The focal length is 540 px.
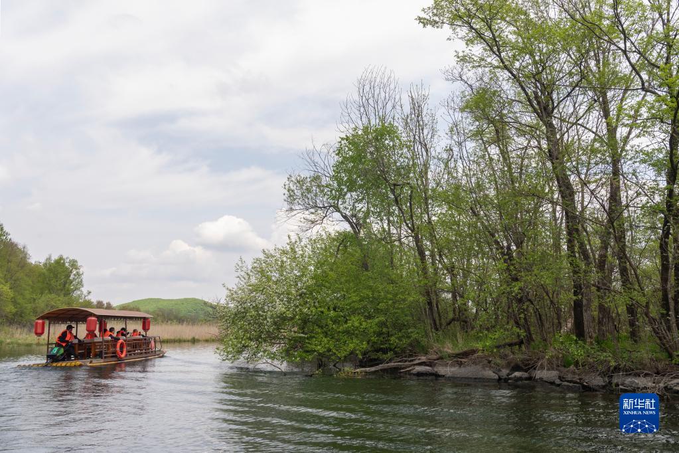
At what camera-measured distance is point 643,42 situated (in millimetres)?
17391

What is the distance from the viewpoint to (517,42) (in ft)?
68.2

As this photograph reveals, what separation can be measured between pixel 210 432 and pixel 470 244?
1388cm

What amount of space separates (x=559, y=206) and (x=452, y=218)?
16.7 ft

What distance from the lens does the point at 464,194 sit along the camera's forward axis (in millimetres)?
23203

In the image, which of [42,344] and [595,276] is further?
[42,344]

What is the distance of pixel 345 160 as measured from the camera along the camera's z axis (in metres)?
31.0

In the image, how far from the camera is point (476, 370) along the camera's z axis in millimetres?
22703

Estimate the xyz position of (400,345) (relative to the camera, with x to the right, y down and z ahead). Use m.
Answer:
(2.97, 5.79, 26.50)

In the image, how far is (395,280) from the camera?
26.9 metres

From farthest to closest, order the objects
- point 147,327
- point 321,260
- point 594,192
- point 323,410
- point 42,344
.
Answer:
1. point 42,344
2. point 147,327
3. point 321,260
4. point 594,192
5. point 323,410

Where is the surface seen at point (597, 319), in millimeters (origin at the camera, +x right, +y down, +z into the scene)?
(9999, 3595, 21156)

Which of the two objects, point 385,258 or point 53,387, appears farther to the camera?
point 385,258

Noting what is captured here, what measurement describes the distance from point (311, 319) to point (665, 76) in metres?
17.2

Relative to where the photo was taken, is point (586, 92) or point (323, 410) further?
point (586, 92)

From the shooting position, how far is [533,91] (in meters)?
21.2

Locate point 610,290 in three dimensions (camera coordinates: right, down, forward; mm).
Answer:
(9093, 2151, 18297)

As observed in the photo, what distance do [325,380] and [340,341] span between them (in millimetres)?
3261

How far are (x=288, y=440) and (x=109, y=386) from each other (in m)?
10.8

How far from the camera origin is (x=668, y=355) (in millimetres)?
17844

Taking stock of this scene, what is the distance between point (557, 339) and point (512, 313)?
2.64 metres

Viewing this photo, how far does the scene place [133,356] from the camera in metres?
30.6

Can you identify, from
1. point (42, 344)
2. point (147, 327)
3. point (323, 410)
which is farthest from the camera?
point (42, 344)
